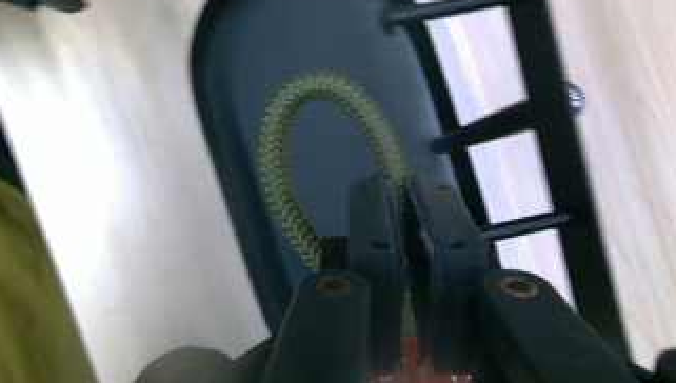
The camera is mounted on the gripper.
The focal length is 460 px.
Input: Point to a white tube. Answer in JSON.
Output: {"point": null}
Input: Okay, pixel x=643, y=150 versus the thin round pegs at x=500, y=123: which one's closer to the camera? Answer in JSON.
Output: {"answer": "thin round pegs at x=500, y=123"}
